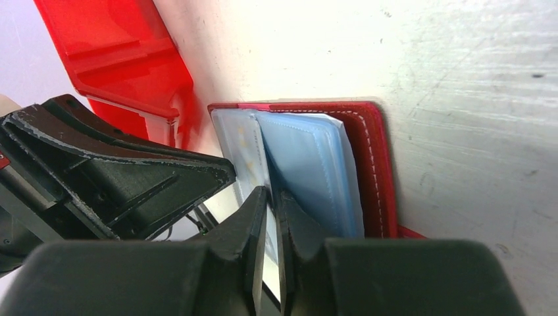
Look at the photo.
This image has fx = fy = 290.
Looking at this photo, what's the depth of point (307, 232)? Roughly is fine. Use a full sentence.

Along the camera's viewing axis, point (307, 232) is 8 centimetres out.

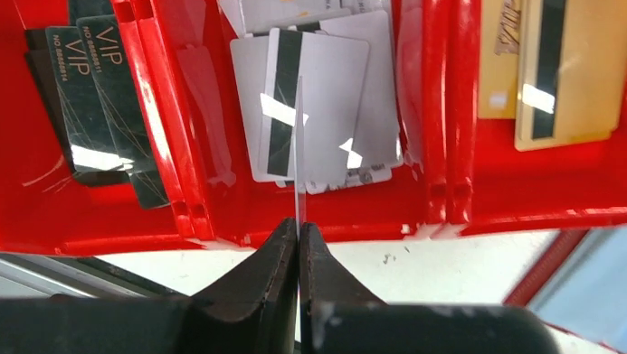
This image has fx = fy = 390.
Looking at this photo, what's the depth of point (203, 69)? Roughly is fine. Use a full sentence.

Along the camera's viewing axis, point (203, 69) is 20 centimetres out.

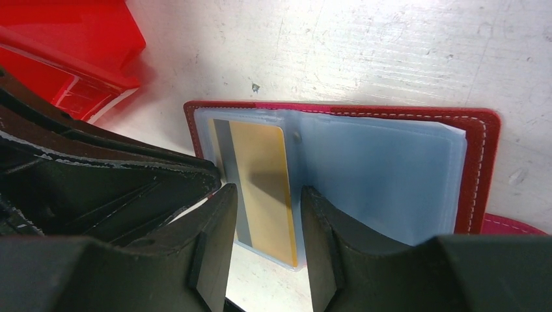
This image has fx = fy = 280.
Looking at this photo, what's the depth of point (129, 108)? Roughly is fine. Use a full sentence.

Along the camera's viewing axis, point (129, 108) is 23 centimetres out.

